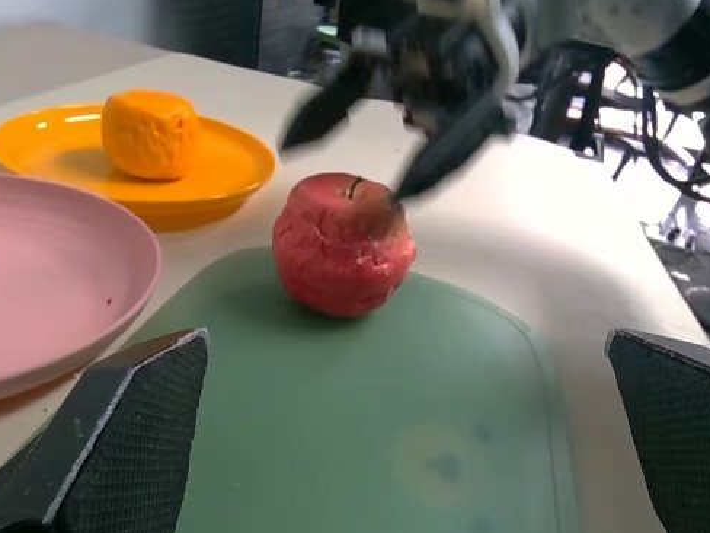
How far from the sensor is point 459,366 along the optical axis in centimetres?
29.2

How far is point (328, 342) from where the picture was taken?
289 mm

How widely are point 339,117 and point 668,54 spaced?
0.190 metres

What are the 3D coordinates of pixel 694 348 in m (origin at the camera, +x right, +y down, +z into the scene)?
(0.048, 0.012, 0.080)

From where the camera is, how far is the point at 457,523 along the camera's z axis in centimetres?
20.9

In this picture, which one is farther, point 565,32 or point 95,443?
point 565,32

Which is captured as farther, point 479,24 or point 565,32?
point 565,32

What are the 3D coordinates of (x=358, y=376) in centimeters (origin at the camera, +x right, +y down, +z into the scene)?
(0.2, 5.3, 27.1)

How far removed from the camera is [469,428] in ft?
0.833

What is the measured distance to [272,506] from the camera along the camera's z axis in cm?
20.0

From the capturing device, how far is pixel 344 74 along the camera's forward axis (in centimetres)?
31.5

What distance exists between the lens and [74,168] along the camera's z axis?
409mm

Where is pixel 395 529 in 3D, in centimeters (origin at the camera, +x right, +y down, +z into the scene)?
(1.5, 9.5, 20.2)

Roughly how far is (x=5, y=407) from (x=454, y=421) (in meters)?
0.186

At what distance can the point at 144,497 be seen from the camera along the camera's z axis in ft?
0.233

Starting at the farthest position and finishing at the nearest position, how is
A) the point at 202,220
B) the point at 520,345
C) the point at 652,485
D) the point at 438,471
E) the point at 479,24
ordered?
the point at 202,220
the point at 520,345
the point at 479,24
the point at 438,471
the point at 652,485

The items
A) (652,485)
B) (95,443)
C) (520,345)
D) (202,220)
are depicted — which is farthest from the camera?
(202,220)

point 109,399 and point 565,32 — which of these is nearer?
point 109,399

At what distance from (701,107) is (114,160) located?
0.383 metres

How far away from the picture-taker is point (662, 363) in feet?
0.267

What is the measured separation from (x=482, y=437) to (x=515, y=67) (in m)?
0.173

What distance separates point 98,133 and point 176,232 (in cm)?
16.2

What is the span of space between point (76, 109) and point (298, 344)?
0.311 m
